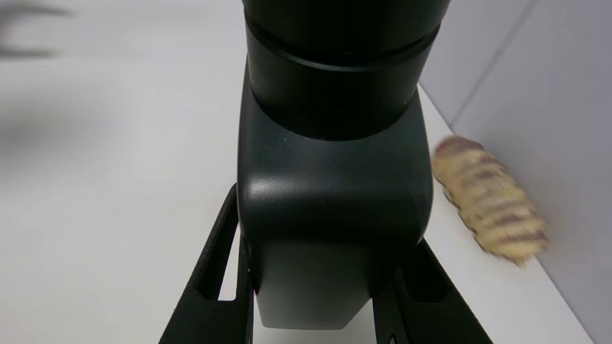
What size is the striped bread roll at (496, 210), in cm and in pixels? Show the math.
True size ≈ 16.2 cm
Edge pixels: (443, 139), (532, 258)
Apparent size = √((532 − 443)² + (258 − 139)²) = 149 px
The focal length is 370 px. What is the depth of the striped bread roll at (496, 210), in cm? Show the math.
Depth = focal length × true size / apparent size = 370 × 16.2 / 149 = 40.2 cm
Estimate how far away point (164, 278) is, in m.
0.312
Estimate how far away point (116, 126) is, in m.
0.415
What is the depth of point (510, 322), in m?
0.354
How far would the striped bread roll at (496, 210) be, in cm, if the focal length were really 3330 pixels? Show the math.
Depth = focal length × true size / apparent size = 3330 × 16.2 / 149 = 362.1 cm
